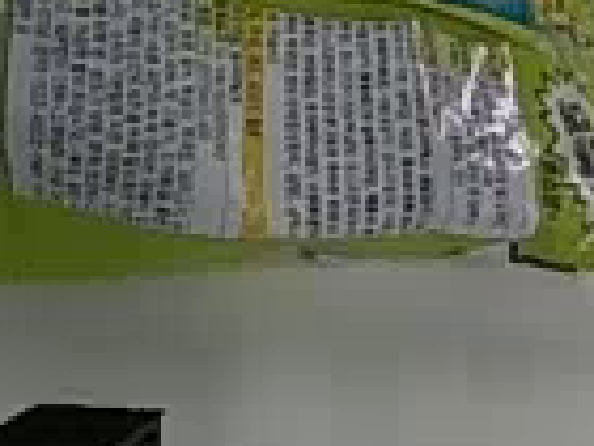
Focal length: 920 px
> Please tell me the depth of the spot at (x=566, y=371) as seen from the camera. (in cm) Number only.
26.8
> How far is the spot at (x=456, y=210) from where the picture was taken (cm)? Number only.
23.6
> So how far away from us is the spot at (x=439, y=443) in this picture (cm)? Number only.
24.9
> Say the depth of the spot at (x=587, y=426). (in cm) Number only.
26.1
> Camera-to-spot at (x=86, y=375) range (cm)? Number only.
24.0
